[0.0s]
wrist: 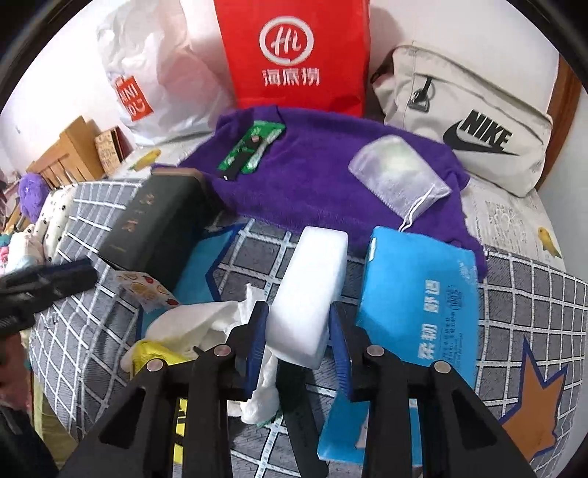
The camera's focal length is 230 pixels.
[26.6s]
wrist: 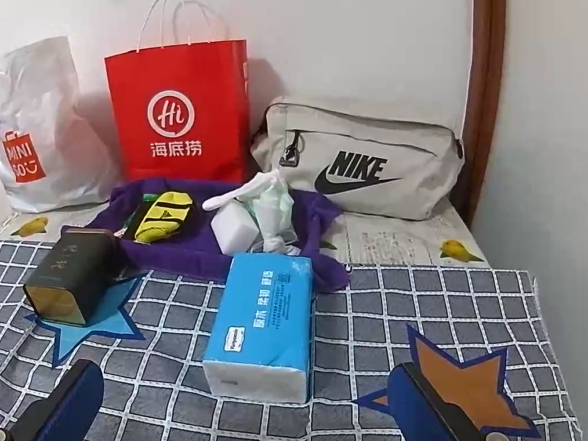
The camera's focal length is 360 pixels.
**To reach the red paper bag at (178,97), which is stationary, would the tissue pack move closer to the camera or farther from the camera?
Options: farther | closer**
farther

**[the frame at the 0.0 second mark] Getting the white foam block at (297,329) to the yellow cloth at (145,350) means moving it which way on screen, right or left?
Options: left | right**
left

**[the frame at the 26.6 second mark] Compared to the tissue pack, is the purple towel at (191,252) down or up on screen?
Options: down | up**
up

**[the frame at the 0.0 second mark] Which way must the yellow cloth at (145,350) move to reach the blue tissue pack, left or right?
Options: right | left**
right

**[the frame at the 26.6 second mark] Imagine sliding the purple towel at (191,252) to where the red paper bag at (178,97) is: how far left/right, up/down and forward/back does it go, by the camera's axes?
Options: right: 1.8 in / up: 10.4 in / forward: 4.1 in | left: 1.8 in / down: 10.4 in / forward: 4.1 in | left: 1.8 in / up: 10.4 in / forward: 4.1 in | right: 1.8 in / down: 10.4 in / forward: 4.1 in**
left: 1.8 in / up: 10.4 in / forward: 4.1 in

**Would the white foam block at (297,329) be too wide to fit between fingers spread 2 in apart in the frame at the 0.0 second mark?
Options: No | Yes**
No

